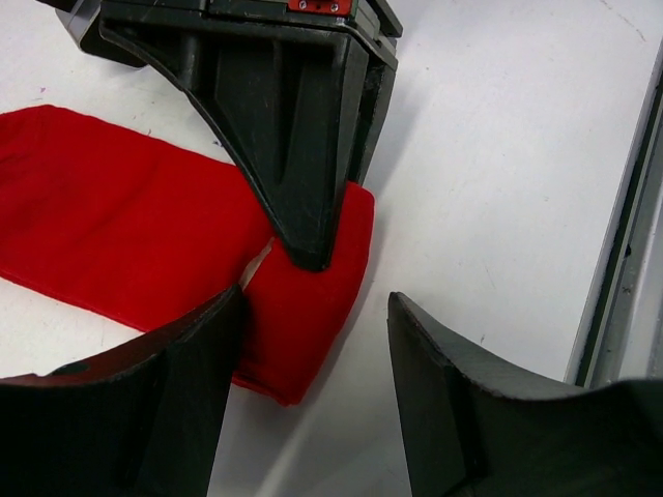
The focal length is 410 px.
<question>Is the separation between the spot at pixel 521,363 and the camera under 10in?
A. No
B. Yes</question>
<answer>B</answer>
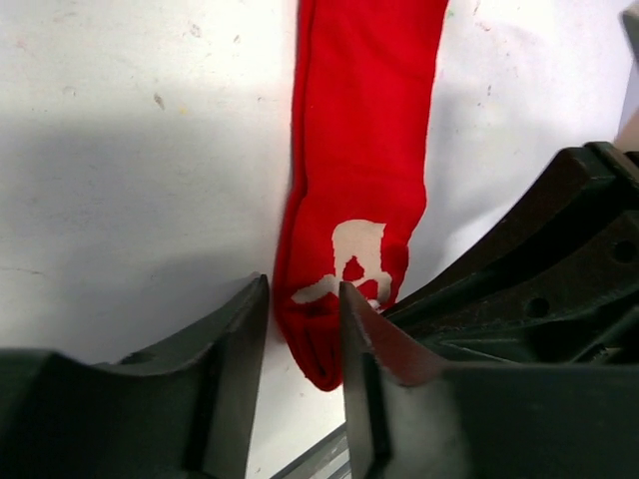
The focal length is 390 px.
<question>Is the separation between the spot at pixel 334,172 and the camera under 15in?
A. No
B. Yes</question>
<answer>B</answer>
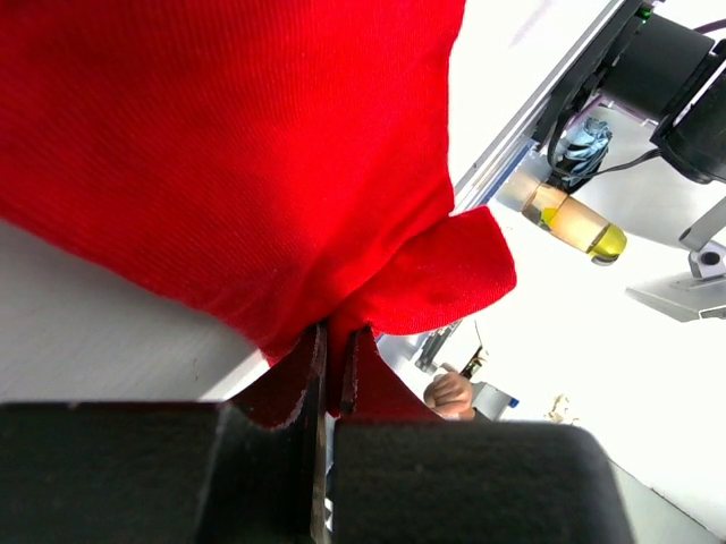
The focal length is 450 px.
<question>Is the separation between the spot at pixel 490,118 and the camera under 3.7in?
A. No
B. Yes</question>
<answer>A</answer>
